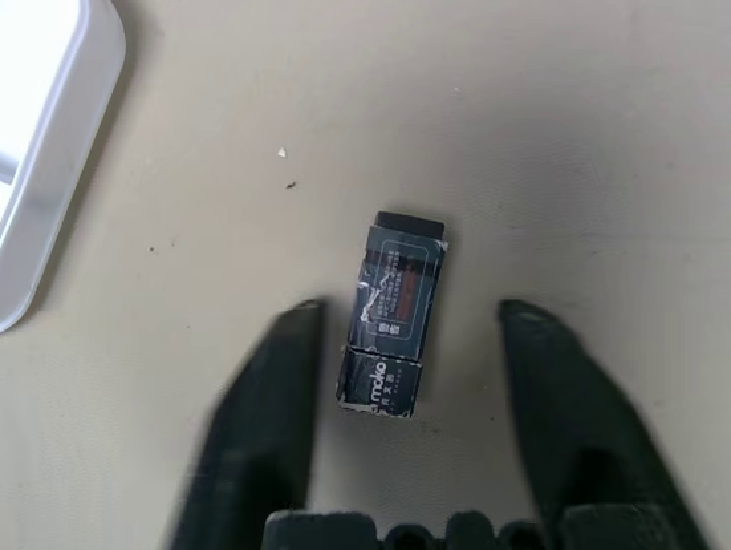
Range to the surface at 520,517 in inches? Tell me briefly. The surface at 520,517 sits about 4.9 in away.
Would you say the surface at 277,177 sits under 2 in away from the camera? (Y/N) N.
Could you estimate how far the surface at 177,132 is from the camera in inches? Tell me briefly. Roughly 4.8 in from the viewpoint.
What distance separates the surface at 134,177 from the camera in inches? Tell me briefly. 4.8 in from the camera.
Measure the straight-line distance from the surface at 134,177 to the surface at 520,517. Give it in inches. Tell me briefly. Around 4.8 in.
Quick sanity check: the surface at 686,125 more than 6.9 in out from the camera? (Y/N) N.
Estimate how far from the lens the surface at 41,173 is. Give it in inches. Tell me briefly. The surface at 41,173 sits about 4.5 in away.
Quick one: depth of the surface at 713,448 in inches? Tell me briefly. Looks like 5.0 in.
